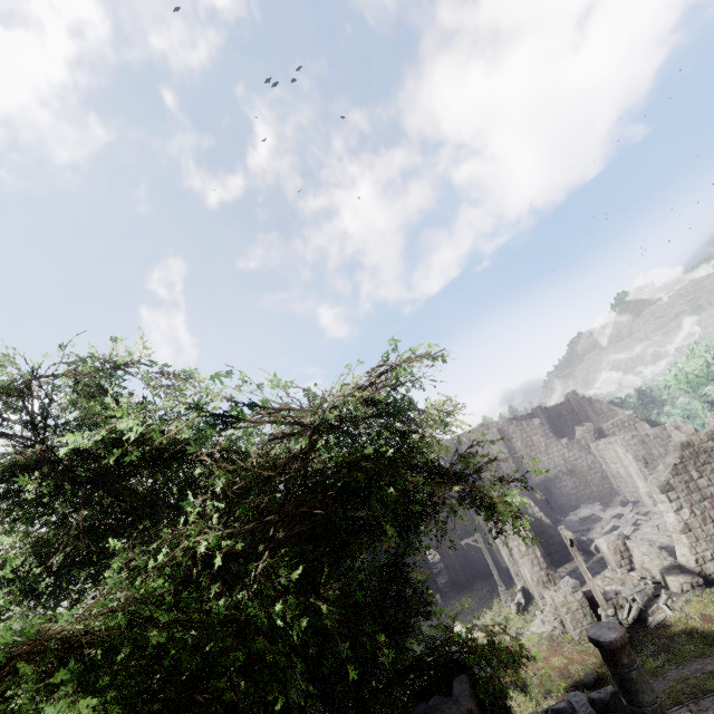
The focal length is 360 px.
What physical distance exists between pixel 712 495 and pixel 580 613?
29.6 ft

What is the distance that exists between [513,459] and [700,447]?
2046 centimetres

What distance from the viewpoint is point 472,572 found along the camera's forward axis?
116 feet

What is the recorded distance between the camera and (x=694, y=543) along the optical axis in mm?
17594

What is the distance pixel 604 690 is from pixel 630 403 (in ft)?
217

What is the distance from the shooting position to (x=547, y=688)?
1459 cm

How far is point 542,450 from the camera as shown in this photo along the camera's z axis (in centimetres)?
3822

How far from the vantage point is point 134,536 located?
13.5 ft

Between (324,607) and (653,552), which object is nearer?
(324,607)

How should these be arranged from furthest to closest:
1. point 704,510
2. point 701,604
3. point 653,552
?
point 653,552 → point 704,510 → point 701,604

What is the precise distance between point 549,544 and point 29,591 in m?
31.0

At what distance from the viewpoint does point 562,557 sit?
26594 millimetres

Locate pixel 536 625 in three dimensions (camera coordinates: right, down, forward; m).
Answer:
(9.87, 14.78, 19.67)

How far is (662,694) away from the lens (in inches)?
475

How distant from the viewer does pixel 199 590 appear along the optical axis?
4.72m

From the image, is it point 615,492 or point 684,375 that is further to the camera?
point 684,375

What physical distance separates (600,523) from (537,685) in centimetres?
1873

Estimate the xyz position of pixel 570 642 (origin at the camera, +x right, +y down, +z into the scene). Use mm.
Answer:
(10164, 13561, 16984)

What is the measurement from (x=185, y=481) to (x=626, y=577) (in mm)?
25738

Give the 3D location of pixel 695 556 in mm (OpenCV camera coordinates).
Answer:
(16524, 9718, 17422)

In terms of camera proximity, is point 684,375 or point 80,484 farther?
point 684,375

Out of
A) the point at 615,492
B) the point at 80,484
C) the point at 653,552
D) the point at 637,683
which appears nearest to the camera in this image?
the point at 80,484

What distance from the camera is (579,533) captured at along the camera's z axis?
28.2m
